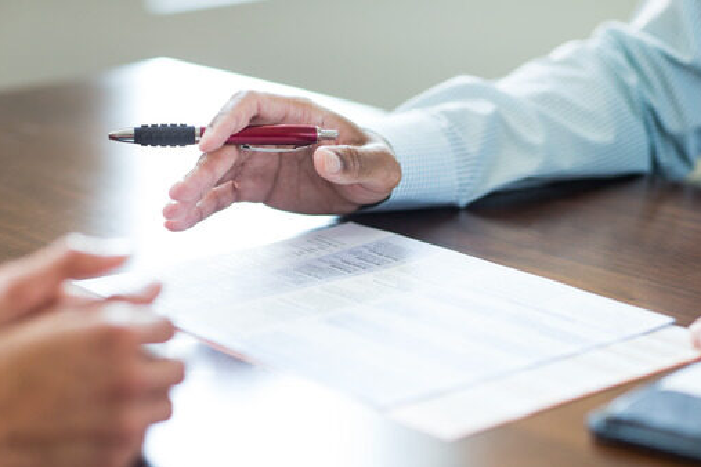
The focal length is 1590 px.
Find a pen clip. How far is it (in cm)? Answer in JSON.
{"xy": [271, 149], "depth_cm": 98.1}
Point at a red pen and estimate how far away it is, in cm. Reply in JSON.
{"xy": [242, 138], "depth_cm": 97.0}
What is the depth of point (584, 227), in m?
1.01
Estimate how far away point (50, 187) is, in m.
1.06
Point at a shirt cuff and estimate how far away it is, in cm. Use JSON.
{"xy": [418, 160], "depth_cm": 104.4}
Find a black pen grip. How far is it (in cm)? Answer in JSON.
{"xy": [165, 134], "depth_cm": 96.3}
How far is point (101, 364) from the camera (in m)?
0.71
